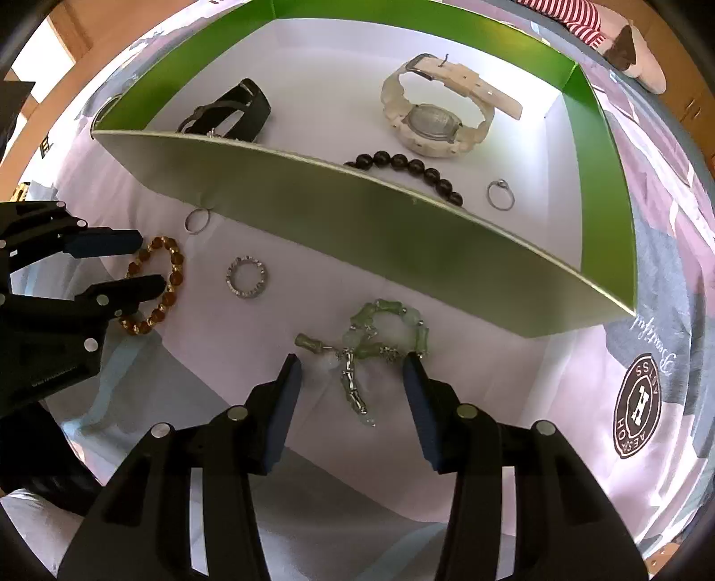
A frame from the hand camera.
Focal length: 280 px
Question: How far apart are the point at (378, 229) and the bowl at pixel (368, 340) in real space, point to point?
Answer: I can't see the bowl here.

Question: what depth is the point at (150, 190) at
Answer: Approx. 14.9 cm.

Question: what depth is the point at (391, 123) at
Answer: Approx. 14.1 cm.

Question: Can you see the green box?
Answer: Yes.

